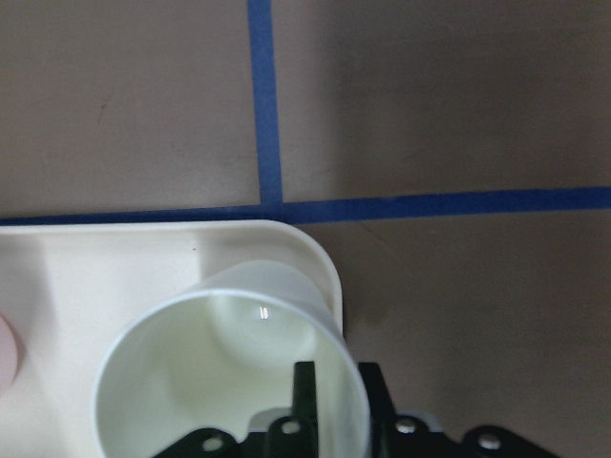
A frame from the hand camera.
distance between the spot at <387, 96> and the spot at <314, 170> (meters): 0.044
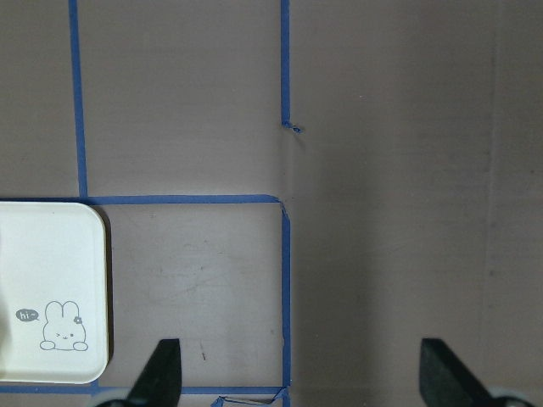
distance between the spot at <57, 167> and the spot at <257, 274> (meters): 0.269
